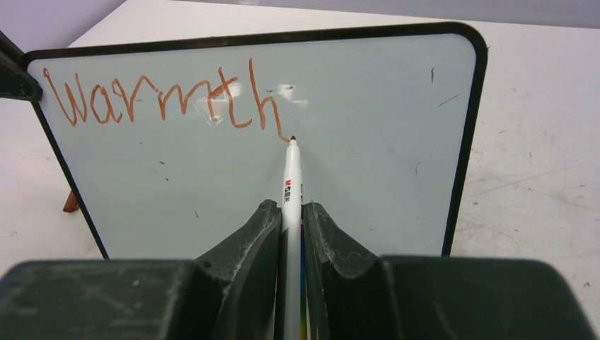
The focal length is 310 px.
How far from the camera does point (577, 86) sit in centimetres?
40.2

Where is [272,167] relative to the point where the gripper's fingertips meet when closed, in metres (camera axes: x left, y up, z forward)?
(0.015, 0.020, 0.069)

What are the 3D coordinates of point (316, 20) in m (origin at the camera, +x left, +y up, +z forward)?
(-0.036, 0.284, 0.580)

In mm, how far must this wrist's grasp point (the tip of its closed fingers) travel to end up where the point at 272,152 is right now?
72

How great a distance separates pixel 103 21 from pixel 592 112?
35.84 inches

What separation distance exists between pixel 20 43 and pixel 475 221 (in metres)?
0.825

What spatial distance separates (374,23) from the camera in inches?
21.69

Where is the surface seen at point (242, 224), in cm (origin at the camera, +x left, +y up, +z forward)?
(4.5, -4.4, 24.9)

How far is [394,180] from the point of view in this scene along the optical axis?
0.208 metres

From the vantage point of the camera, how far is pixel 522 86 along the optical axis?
0.415m

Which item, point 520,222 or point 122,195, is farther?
point 520,222

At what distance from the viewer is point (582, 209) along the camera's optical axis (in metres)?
0.304

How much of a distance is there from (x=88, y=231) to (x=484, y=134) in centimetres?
49.5

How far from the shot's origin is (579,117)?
372 mm

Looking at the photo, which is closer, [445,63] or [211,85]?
[445,63]

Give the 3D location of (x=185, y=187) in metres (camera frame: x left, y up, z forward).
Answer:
(0.087, -0.014, 0.237)

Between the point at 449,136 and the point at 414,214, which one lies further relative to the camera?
the point at 414,214

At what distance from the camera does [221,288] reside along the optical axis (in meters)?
0.042

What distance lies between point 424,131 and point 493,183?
20.0cm

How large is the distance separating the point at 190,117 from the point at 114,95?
54mm

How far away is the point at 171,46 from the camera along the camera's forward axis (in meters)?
0.189

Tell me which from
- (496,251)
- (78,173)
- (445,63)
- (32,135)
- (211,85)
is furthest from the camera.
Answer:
(32,135)

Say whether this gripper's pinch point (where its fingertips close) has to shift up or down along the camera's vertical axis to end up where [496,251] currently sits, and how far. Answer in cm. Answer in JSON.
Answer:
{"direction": "down", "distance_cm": 6.0}

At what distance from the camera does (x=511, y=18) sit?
0.535 meters

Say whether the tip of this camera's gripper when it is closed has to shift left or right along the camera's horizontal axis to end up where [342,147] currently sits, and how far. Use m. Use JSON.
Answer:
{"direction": "right", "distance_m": 0.033}

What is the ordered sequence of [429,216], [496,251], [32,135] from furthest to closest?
[32,135], [496,251], [429,216]

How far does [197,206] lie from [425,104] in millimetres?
182
